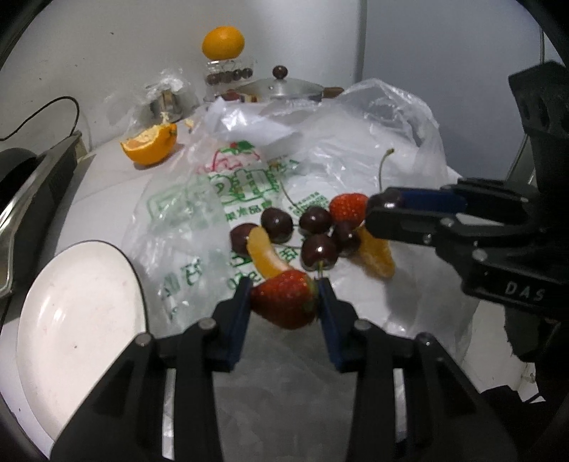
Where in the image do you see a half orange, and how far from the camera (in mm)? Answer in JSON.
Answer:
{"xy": [150, 144], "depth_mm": 243}

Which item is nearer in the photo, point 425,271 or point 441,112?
point 425,271

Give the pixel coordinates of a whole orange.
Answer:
(223, 42)

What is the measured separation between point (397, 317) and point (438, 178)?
142 millimetres

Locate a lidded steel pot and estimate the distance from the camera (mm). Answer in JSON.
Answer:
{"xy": [285, 87], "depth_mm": 327}

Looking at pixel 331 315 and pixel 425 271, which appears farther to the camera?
pixel 425 271

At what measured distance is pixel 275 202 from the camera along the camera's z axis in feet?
0.71

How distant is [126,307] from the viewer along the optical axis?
0.12 metres

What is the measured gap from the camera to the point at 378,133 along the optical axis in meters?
0.20

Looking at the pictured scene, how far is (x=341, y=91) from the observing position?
384mm

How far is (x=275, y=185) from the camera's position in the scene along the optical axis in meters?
0.23

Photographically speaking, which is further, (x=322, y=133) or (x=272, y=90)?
(x=272, y=90)

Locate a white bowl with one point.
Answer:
(81, 326)

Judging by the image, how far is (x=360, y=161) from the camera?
22.2 centimetres

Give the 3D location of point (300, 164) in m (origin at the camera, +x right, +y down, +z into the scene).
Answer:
(0.020, -0.074, 0.240)

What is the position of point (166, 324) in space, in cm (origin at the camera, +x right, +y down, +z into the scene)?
(-8.0, 6.6, 12.5)

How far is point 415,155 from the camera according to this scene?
7.73 inches

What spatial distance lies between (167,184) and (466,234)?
198 millimetres

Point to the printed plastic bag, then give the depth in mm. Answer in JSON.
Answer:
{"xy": [249, 184], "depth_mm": 229}

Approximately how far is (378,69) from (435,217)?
0.58 m

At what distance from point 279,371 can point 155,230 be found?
0.15 m

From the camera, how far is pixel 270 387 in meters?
0.10

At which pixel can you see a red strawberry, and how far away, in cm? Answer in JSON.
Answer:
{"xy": [285, 298], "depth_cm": 9.7}
